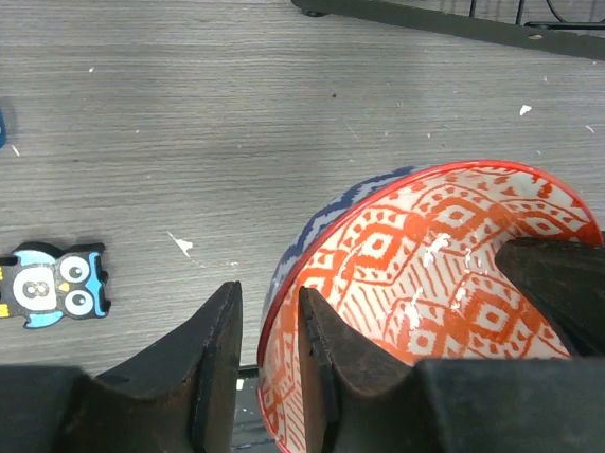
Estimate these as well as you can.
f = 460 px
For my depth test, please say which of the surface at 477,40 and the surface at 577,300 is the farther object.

The surface at 477,40.

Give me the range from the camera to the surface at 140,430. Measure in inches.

About 1.8 inches from the camera.

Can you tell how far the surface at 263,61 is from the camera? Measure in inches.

Close to 12.0 inches.

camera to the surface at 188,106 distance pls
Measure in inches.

11.8 inches or so.

